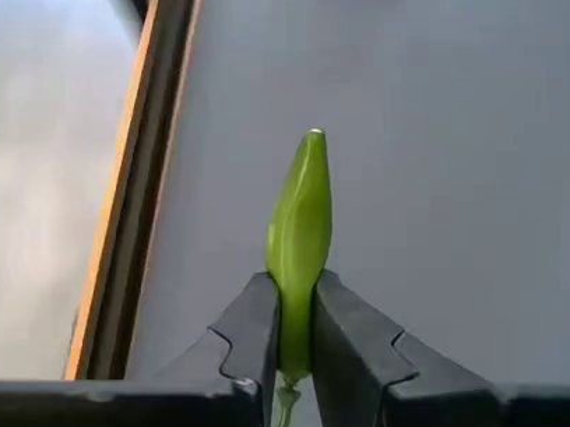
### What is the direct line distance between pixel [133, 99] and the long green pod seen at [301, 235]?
~9.2 in

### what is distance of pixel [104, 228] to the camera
~10.4 in

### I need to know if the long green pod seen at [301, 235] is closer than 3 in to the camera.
No

